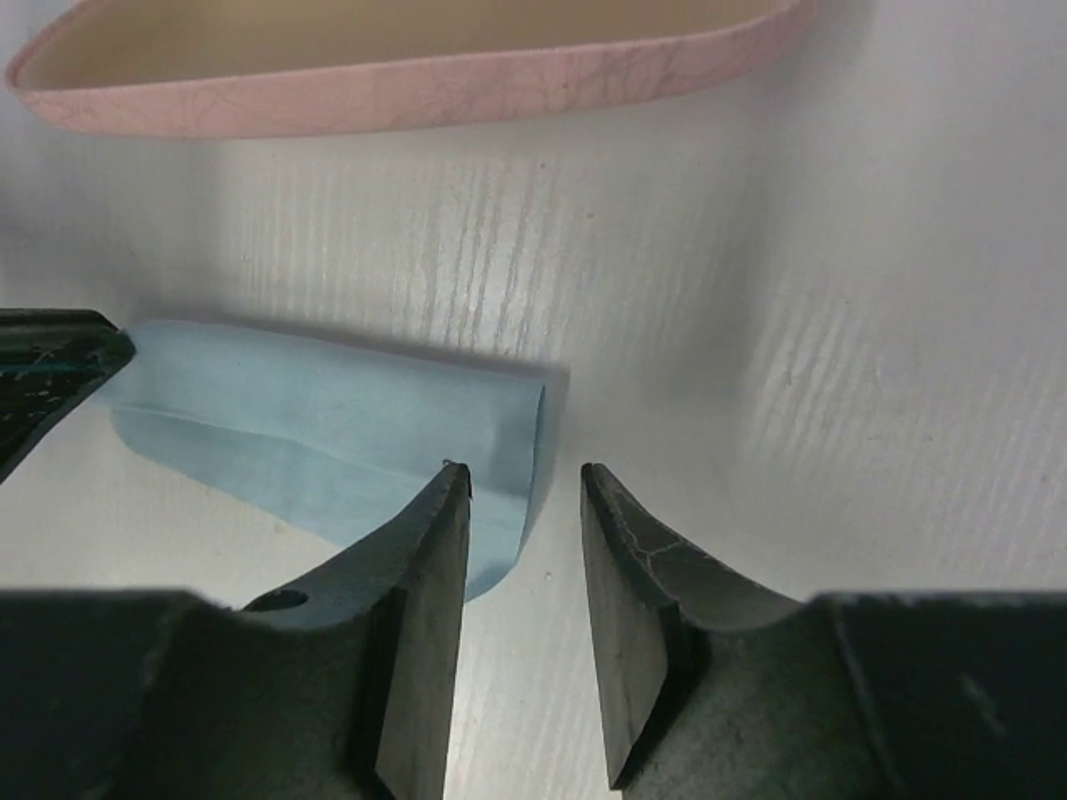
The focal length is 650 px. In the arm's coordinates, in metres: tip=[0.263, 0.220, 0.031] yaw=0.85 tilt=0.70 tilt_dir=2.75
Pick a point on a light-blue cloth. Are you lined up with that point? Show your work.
Light-blue cloth: at (324, 434)
Where the gripper would land if lowered vertically: (547, 447)
Offset right in the picture ≈ -0.061 m
Offset up in the picture ≈ 0.001 m
Picture right, in the arm's axes = (cos(yaw), sin(yaw)) = (cos(0.85), sin(0.85)) = (0.660, 0.751)
Picture up, in the arm's axes = (-sin(yaw), cos(yaw)) = (-0.751, 0.660)
Move = offset right · picture right + offset up · picture up = -0.061 · (0.660, 0.751) + 0.001 · (-0.751, 0.660) = (-0.041, -0.045) m
Goal = tip + move = (0.263, 0.220) + (-0.041, -0.045) = (0.222, 0.175) m
Length of the move = √((-0.041)² + (-0.045)²) = 0.061 m
Lined up (within 0.02 m)? 0.061 ≥ 0.02, so no
